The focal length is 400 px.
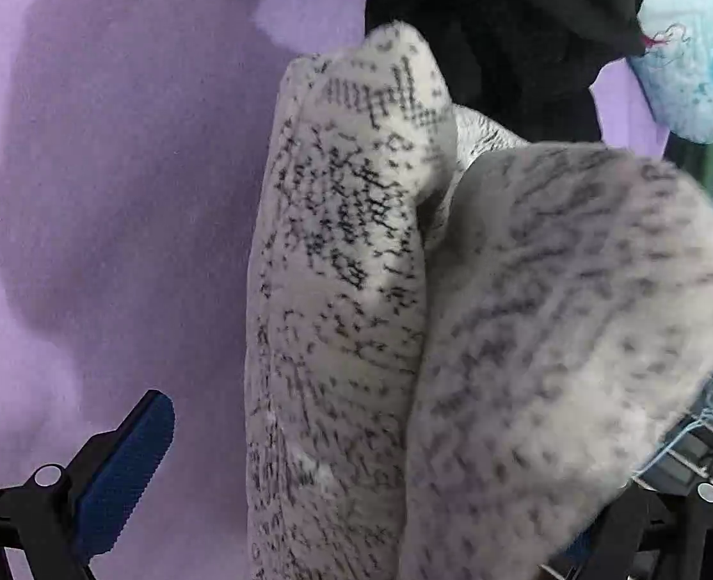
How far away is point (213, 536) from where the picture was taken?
256 mm

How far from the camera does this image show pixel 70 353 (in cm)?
15.7

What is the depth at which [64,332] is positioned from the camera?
6.03 inches

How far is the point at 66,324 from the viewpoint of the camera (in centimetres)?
15.3

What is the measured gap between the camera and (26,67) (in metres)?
0.107

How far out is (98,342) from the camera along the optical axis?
16.6cm

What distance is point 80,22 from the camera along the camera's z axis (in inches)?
4.59
